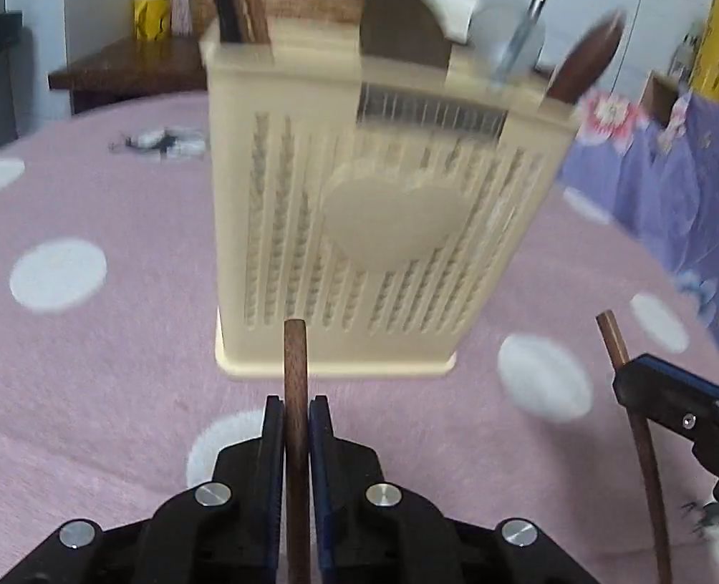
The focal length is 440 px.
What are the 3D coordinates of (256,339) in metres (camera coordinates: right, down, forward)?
(-0.048, 0.022, 0.199)

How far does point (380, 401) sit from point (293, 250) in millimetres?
97

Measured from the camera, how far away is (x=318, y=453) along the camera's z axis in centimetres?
9.3

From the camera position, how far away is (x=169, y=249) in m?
0.272

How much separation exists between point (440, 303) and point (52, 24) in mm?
839

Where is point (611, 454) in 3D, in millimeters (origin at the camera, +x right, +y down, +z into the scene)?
(156, 95, 221)

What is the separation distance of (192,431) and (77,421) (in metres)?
0.057

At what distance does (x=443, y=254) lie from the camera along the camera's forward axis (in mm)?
180

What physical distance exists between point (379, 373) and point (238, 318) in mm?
83

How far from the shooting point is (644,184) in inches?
22.77

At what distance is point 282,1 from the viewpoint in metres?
0.527

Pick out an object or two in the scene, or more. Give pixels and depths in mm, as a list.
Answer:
- cream perforated utensil holder [382,243]: 168 mm
- round table [9,379]: 171 mm
- brown chopstick [296,365]: 127 mm

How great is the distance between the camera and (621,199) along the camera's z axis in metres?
0.586

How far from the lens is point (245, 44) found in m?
0.150

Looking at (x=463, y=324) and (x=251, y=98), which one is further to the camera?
(x=463, y=324)

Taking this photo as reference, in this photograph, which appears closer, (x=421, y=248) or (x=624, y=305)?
(x=421, y=248)

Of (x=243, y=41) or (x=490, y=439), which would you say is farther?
(x=490, y=439)

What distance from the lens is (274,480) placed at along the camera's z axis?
0.082 meters
